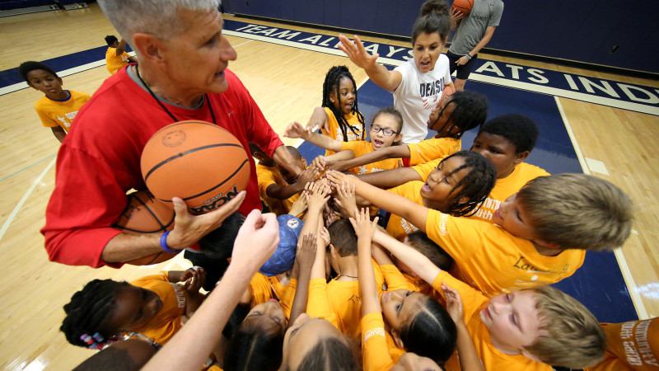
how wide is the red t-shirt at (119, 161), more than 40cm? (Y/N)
Y.

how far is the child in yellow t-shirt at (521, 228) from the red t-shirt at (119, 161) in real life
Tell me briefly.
I get 92.7cm.

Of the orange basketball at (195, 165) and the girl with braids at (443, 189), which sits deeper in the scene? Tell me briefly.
Probably the girl with braids.

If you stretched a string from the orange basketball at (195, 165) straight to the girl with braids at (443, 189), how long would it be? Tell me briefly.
About 70.3cm.

